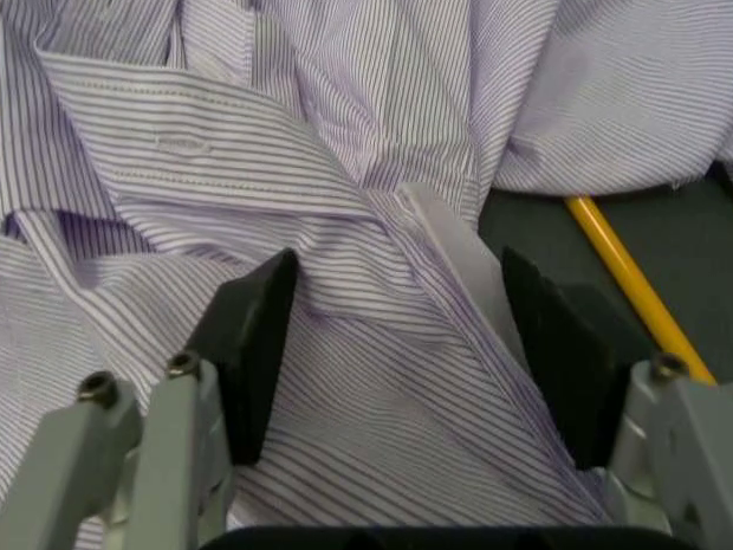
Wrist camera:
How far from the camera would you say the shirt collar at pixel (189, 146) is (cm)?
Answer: 14.9 cm
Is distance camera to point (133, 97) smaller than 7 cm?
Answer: no
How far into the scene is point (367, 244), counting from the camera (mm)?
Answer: 150 mm
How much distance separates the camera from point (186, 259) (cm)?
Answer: 14.9 cm
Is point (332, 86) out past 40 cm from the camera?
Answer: no
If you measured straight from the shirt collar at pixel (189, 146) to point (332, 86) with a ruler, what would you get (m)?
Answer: 0.065 m
